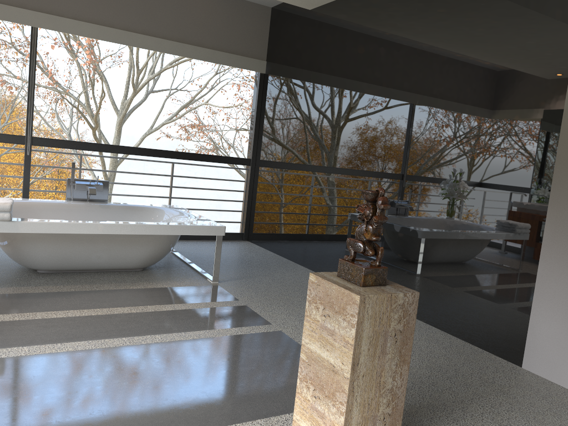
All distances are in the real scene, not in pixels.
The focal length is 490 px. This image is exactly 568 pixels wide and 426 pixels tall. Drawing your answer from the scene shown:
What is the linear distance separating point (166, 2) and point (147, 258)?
9.99 feet

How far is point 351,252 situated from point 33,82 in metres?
4.45

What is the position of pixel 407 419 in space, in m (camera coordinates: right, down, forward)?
(0.58, 0.98, 2.30)

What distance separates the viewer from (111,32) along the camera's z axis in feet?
17.4

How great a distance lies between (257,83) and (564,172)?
8683 mm

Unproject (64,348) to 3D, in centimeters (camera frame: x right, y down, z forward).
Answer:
(-119, 76, 266)

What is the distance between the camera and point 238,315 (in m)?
3.50

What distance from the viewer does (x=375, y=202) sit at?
1.90 m

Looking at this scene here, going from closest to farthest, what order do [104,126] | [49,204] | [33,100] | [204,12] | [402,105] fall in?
[402,105] → [49,204] → [33,100] → [204,12] → [104,126]

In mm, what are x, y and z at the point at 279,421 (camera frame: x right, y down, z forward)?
(-21, 936, 2153)

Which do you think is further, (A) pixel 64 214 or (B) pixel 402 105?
(A) pixel 64 214

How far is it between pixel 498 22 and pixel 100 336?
10.7 feet

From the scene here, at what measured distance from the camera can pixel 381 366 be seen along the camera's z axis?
182 centimetres

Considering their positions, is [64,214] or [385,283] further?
[64,214]

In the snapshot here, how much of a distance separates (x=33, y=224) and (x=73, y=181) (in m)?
1.45

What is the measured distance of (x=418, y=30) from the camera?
3.98 meters

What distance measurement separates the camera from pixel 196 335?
3044 millimetres

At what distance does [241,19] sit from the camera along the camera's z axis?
19.8 ft

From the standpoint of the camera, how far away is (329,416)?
6.02 feet

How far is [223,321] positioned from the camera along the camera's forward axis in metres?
3.34

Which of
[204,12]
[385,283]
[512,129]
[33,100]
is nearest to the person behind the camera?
[385,283]

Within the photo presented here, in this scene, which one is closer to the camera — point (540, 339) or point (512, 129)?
point (540, 339)

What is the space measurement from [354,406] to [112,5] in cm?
501
